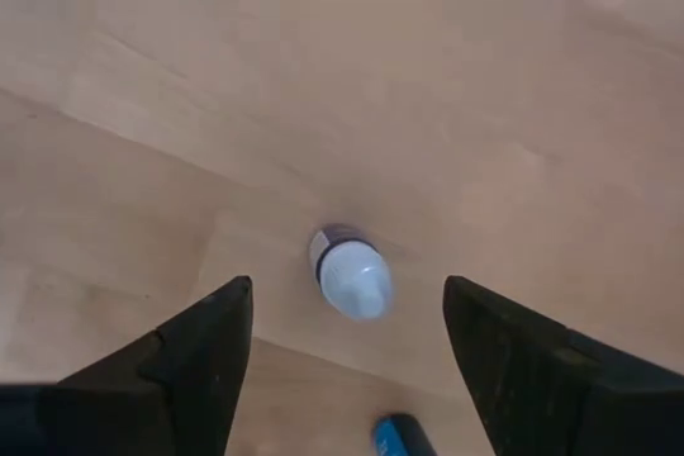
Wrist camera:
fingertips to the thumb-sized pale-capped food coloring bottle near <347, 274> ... 10 millimeters
